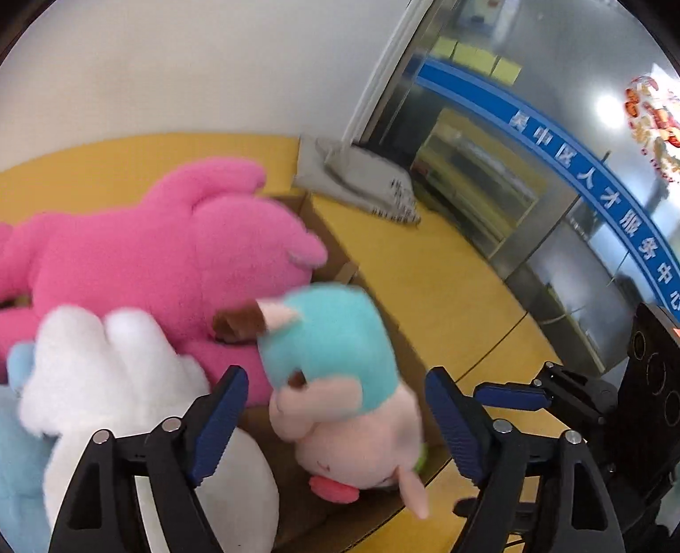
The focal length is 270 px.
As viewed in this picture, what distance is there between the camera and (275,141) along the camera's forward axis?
28.61 inches

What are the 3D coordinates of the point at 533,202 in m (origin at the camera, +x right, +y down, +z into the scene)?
(0.535, -0.216, 0.605)

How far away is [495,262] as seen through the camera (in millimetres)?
725

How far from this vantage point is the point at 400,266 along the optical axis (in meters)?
0.512

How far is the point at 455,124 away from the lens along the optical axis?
73.0 centimetres

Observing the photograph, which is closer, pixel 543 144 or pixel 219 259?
pixel 219 259

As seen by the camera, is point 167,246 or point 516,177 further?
point 516,177

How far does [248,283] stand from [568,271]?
2.561ft

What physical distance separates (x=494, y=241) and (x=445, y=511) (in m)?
0.720

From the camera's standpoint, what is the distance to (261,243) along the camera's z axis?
0.217 m

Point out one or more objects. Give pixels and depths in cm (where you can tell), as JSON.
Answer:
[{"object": "light blue plush", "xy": [8, 455]}, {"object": "white plush", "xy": [119, 375]}, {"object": "grey folded cloth", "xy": [363, 180], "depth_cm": 64.1}, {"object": "yellow wooden table", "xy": [429, 264], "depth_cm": 56.8}, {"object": "big pink plush", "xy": [163, 255], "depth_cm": 18.4}, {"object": "cardboard box", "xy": [327, 238]}]

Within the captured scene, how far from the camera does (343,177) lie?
0.620m

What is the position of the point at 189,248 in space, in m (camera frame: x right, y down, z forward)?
(-0.120, -0.024, 0.195)

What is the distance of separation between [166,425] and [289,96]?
2.869 ft

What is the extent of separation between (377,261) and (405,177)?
0.378m

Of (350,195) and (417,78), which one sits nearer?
(350,195)

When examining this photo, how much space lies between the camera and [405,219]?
64.2 centimetres

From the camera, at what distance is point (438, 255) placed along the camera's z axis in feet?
2.027
